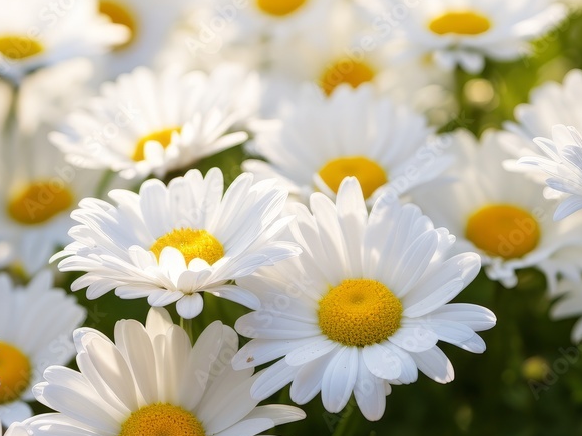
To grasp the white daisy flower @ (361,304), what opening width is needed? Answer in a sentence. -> The real-world width of the white daisy flower @ (361,304) is close to 5.5 centimetres.
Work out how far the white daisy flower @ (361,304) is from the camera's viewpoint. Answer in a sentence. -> From where the picture was taken, the white daisy flower @ (361,304) is about 30.2 centimetres away.
